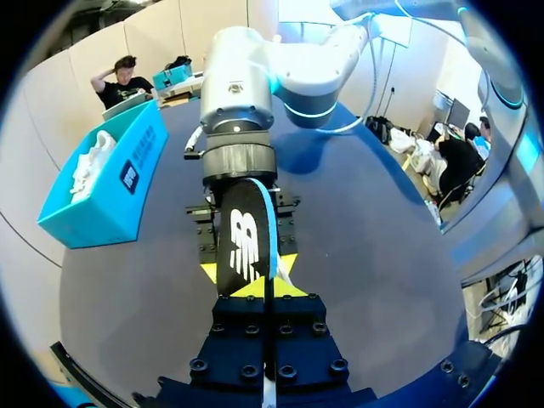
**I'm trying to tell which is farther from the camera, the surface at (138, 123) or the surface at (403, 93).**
surface at (403, 93)

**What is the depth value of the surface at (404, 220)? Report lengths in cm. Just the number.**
29.5

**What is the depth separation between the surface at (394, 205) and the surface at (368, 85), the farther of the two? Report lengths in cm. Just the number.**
121.9

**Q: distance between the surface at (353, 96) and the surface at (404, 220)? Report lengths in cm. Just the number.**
209.5

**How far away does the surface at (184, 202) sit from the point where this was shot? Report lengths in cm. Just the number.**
32.4

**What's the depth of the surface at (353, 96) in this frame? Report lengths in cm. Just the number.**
169.9

